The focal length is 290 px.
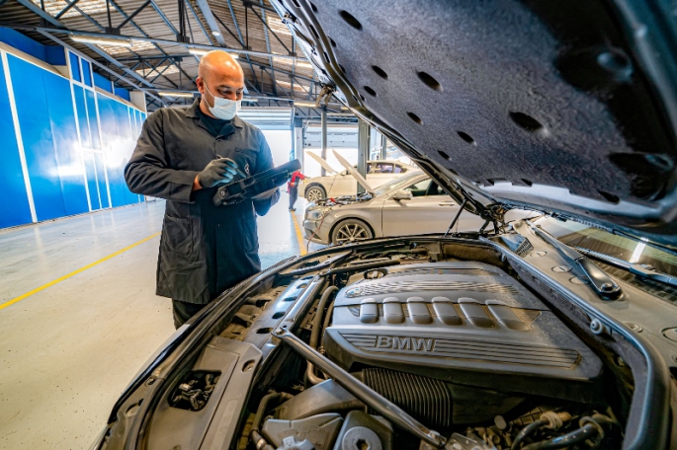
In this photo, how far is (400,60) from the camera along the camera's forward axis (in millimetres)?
591

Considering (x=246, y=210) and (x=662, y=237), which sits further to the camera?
(x=246, y=210)

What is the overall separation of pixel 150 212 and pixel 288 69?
6.87 metres

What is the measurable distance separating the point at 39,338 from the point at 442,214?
3993 mm

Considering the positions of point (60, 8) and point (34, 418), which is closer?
point (34, 418)

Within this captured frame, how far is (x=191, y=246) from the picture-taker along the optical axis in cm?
148

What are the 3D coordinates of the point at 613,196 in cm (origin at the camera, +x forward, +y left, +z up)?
(53, -50, 5)

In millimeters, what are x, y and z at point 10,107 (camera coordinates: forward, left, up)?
(6105, 6913, 2488)

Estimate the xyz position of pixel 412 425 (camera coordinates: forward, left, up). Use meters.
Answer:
(0.63, -0.16, -0.44)

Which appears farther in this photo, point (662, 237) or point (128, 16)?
point (128, 16)

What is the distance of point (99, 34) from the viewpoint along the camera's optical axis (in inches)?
239

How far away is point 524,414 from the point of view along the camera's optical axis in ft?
2.46

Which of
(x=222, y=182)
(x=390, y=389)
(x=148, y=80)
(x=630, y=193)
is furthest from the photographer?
(x=148, y=80)

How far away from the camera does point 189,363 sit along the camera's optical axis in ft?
2.95

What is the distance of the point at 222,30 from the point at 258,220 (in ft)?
19.5

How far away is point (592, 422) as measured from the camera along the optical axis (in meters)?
0.61

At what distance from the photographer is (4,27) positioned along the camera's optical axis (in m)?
6.29

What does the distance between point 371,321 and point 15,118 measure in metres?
9.16

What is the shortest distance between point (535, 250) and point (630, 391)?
2.46ft

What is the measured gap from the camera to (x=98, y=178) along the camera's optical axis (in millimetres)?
8977

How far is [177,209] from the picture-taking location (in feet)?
4.86

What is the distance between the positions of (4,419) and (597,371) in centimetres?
250

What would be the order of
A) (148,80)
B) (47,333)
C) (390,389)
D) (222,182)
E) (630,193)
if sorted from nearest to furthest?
(630,193) < (390,389) < (222,182) < (47,333) < (148,80)
